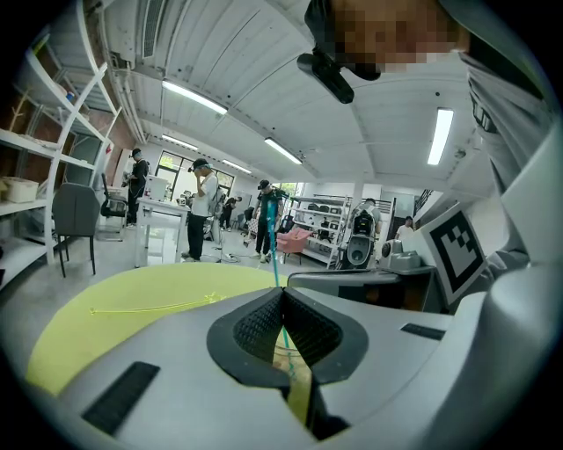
How far away from the viewer does the spot at [237, 254] sit (cm)?
285
Can you tell how much farther the camera is from the spot at [188, 123] than from the spot at [320, 281] (cm)?
267
The spot at [247, 142] or the spot at [345, 140]: which one is farther away from the camera?
spot at [247, 142]
the spot at [233, 226] vs the spot at [222, 147], which is further away
spot at [233, 226]
